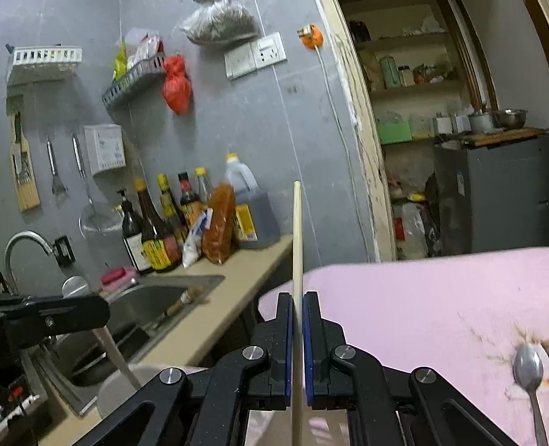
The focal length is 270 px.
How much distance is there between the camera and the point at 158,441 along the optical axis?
40mm

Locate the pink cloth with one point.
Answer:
(441,295)

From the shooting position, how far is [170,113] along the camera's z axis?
0.750 meters

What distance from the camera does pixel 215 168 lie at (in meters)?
0.751

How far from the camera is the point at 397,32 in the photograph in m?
1.400

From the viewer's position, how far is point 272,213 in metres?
0.683

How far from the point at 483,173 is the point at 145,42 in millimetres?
1252

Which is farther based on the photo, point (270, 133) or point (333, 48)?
point (270, 133)

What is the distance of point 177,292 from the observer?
565mm

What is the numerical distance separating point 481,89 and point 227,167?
1719mm

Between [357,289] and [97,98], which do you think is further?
[97,98]

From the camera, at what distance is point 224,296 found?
0.472 meters

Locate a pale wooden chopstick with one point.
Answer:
(297, 244)

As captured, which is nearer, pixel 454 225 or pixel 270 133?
pixel 270 133

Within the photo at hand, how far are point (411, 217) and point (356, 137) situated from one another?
1.021m

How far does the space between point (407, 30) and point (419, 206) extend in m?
1.290

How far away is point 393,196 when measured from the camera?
1719 millimetres

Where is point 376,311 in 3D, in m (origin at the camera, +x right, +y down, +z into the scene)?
(0.126, 0.109, 0.299)

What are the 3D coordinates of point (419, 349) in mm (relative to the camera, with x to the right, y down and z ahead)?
(156, 137, 232)

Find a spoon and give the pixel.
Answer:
(528,366)
